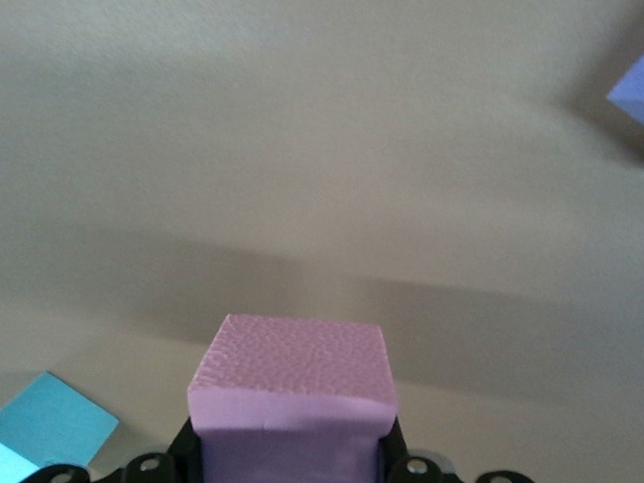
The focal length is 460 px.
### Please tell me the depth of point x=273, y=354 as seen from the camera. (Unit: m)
0.144 meters or so.

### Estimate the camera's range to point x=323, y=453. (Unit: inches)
Roughly 5.0 inches from the viewpoint.

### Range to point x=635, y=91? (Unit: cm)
The camera is 19.9 centimeters from point x=635, y=91.

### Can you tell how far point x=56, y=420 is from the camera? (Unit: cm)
Approximately 29.0 centimeters.

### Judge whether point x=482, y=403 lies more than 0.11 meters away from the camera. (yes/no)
Yes

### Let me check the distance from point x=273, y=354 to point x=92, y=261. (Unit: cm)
Approximately 18.6 centimeters.

